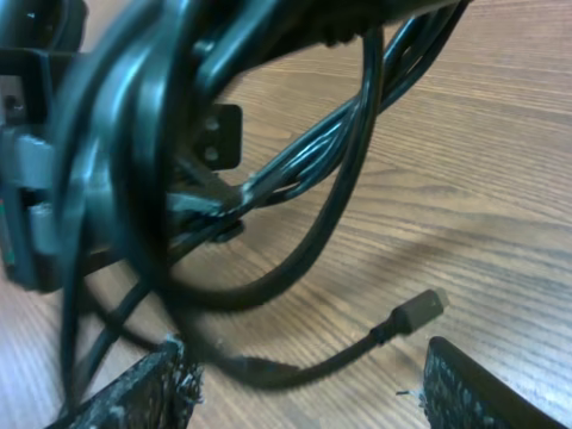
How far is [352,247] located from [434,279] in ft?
0.22

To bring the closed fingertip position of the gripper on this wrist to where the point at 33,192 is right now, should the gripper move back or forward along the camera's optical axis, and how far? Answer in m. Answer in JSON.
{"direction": "forward", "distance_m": 0.060}

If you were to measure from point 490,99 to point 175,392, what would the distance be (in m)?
0.33

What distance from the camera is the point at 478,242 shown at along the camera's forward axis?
0.25 meters

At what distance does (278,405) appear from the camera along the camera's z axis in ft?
0.84

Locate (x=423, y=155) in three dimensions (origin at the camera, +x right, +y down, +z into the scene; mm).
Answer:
(114, -49, 312)

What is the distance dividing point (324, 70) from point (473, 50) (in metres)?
0.16

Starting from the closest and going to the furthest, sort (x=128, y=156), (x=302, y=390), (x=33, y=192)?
(x=128, y=156) → (x=33, y=192) → (x=302, y=390)

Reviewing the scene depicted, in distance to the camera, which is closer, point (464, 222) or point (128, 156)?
point (128, 156)

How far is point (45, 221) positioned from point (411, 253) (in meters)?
0.22

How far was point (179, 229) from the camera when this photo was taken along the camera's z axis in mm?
143

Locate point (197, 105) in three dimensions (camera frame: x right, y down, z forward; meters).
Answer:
(-0.018, -0.022, 0.081)

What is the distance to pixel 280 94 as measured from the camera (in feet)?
1.50

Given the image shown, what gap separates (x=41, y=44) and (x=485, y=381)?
0.844ft

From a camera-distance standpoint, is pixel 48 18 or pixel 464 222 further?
pixel 464 222

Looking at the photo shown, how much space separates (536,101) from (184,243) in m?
0.29

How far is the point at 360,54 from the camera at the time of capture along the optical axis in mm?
429

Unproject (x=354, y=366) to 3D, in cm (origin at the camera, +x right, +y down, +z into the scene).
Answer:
(4.5, 9.8, 24.6)

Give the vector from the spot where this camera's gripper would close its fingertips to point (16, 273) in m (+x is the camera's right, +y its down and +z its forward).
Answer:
(-0.118, -0.010, 0.073)

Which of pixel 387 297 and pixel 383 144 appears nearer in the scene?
pixel 387 297

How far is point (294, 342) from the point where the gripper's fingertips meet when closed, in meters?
0.19

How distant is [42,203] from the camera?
0.511 ft

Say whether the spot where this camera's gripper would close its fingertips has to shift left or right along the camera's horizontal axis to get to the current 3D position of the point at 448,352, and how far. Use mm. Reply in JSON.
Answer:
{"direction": "right", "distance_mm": 27}

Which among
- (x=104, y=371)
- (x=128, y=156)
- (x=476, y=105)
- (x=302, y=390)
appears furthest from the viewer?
(x=104, y=371)

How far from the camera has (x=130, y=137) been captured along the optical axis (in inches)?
2.97

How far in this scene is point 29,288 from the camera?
6.61 inches

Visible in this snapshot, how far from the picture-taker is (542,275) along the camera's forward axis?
0.22 m
